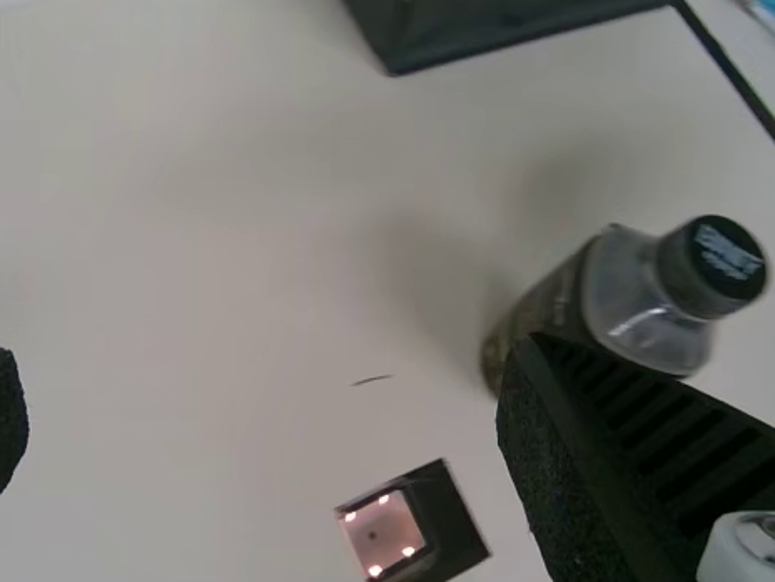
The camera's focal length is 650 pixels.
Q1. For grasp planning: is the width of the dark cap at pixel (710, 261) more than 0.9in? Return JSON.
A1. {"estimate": true}

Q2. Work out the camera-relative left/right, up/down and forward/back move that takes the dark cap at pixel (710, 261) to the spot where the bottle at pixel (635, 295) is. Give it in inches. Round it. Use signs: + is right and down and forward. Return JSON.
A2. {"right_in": -1, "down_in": 1, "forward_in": 1}

